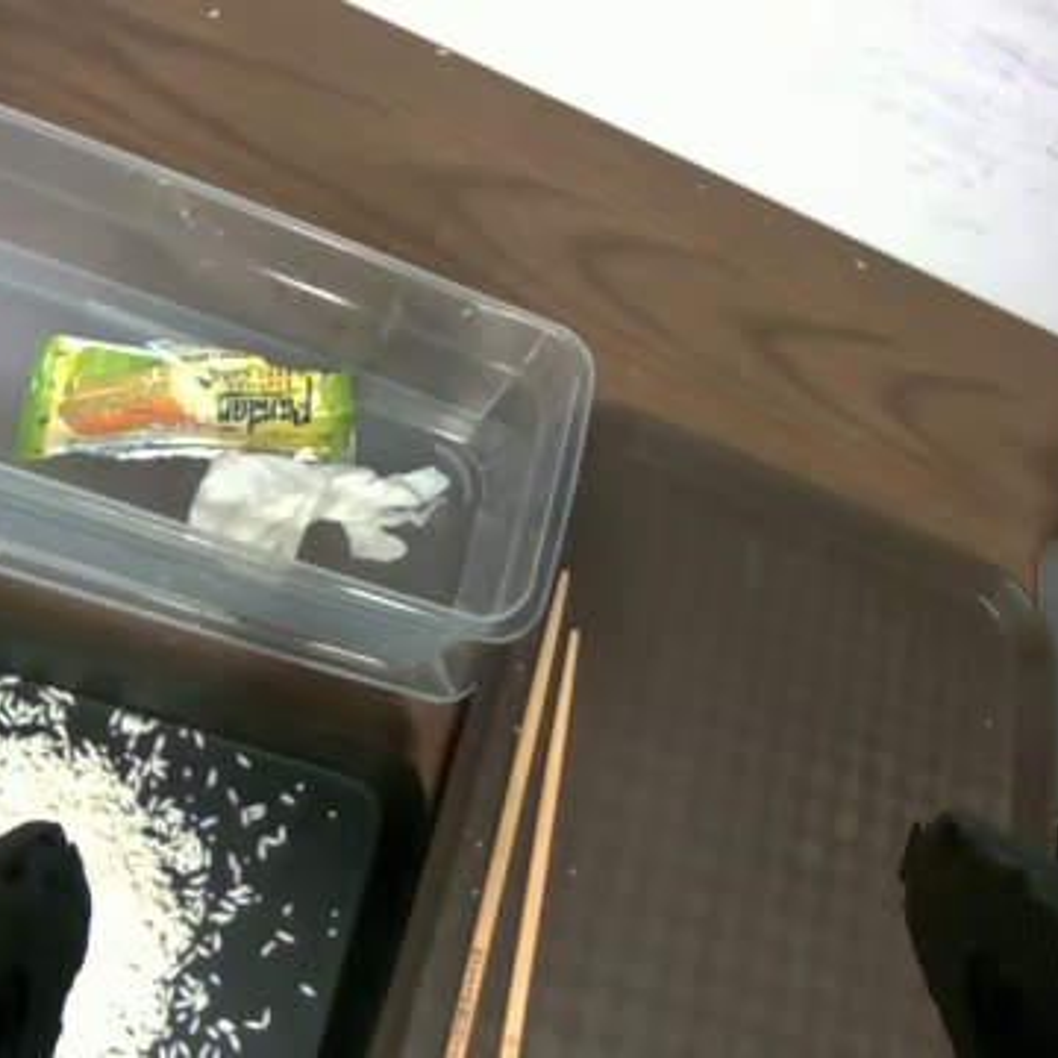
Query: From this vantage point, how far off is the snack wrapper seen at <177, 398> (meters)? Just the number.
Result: 0.410
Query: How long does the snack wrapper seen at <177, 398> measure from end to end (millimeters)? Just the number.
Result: 131
